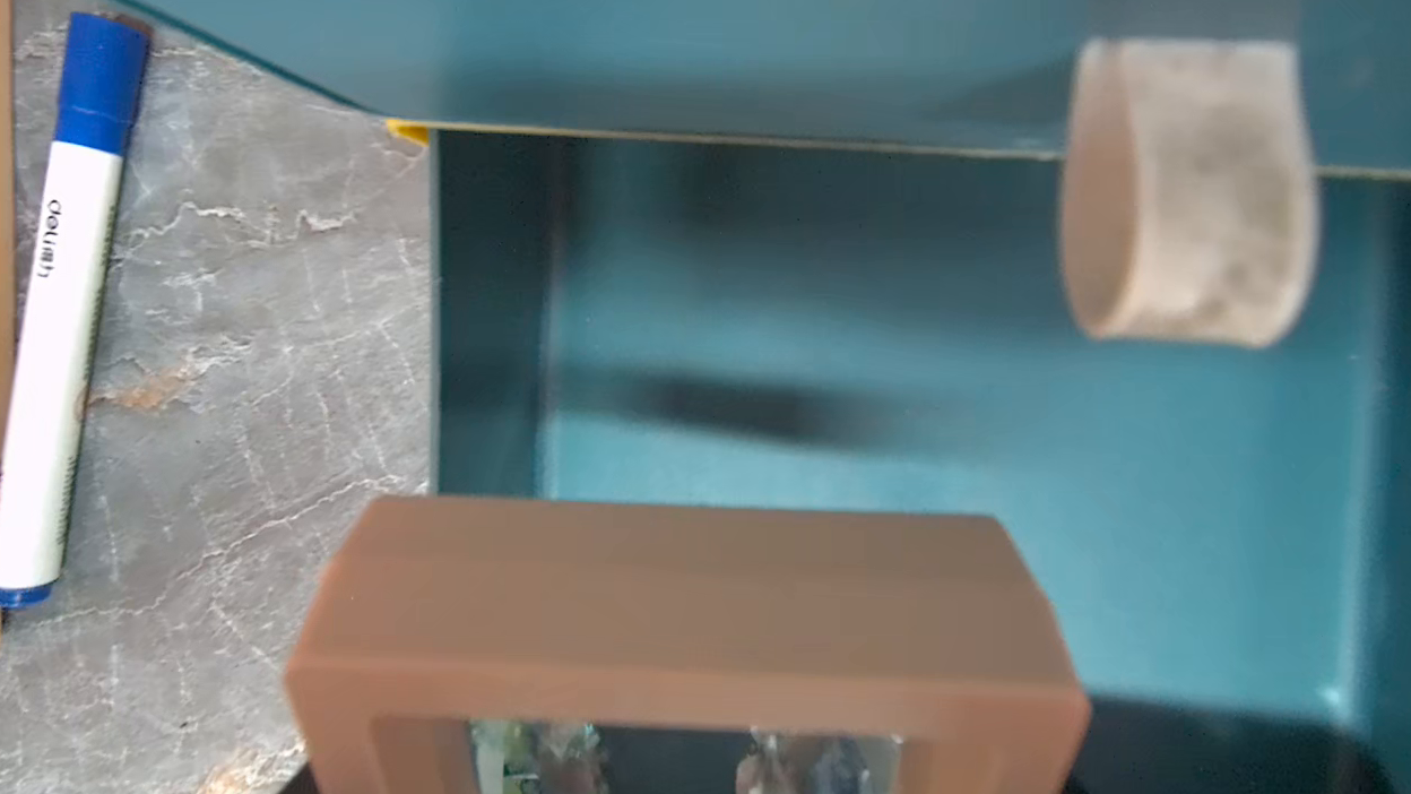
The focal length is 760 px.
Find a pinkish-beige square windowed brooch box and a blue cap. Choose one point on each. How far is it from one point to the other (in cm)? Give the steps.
Pinkish-beige square windowed brooch box: pixel (577, 669), depth ~ 6.3 cm
Blue cap: pixel (102, 70), depth ~ 19.5 cm
Offset across the image ~ 16.4 cm
Depth offset = 19.5 - 6.3 = 13.2 cm
Total distance = sqrt(offset across the image**2 + depth offset**2) = sqrt(16.4**2 + 13.2**2) = 21.1 cm
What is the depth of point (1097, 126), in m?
0.064
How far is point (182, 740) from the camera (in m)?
0.204
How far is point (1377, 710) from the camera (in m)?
0.153
